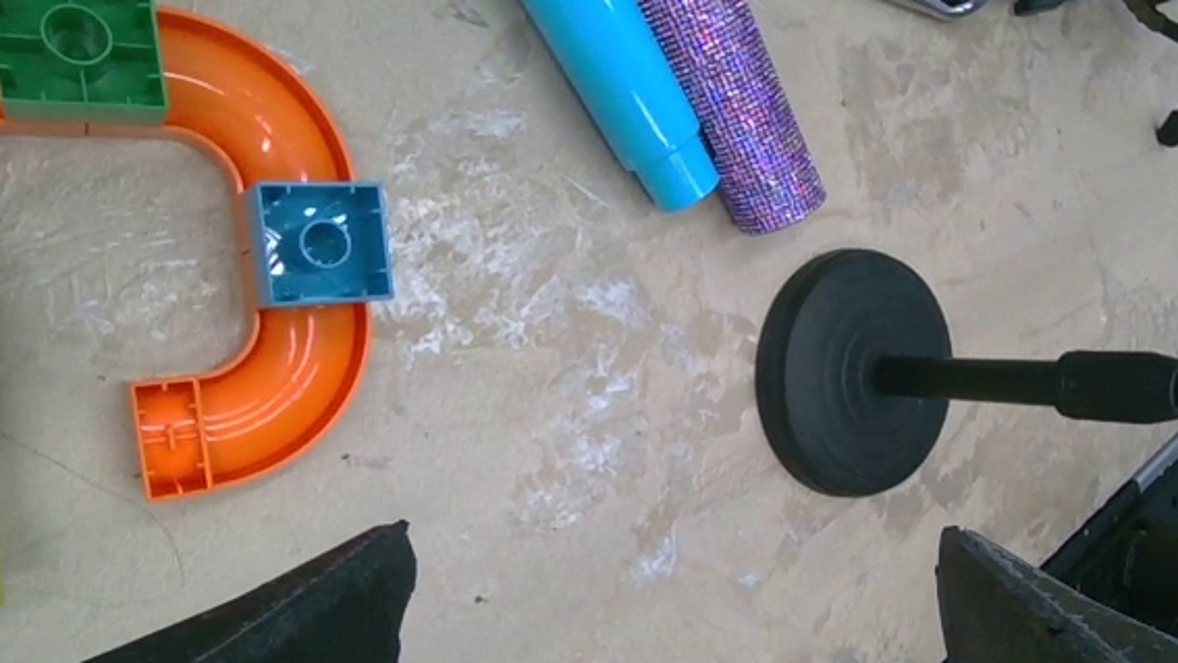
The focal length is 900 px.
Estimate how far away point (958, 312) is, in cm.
44.8
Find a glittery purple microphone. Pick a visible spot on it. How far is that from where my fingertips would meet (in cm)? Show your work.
Where the fingertips would meet: pixel (674, 545), depth ~ 14.8 cm
Glittery purple microphone: pixel (761, 129), depth ~ 32.1 cm
Forward = object depth - fingertip depth = 32.1 - 14.8 = 17.3 cm
Right of the fingertips ~ 2.2 cm
Down from the fingertips ~ -12.1 cm
Straight-line distance = sqrt(forward**2 + right**2 + down**2) = sqrt(17.3**2 + 2.2**2 + (-12.1)**2) = 21.2 cm
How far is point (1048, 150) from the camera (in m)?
0.486
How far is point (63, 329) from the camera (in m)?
0.231
